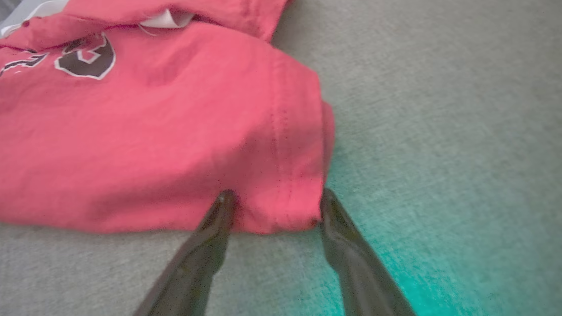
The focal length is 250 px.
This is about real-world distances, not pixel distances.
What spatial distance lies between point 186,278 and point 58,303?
74mm

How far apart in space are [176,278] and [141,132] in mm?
79

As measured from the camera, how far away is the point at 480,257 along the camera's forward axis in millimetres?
81

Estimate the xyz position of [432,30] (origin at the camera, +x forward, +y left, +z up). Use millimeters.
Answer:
(139, -81, 68)

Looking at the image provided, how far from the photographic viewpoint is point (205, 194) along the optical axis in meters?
0.10

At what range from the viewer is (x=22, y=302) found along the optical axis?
93 millimetres

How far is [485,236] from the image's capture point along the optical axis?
83 mm

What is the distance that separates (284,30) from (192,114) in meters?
0.09

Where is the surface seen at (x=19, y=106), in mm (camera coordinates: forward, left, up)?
(149, 167, 34)

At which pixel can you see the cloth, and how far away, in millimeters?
(125,137), 118 millimeters

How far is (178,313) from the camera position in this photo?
2.24 inches

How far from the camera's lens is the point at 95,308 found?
8.9 cm

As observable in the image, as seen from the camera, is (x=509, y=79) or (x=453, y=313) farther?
(x=509, y=79)

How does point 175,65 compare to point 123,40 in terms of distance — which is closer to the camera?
point 175,65

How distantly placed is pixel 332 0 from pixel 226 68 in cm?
10.4

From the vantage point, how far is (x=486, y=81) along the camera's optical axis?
11.6 centimetres

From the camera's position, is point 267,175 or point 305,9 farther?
point 305,9

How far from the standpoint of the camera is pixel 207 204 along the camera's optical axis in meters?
0.10
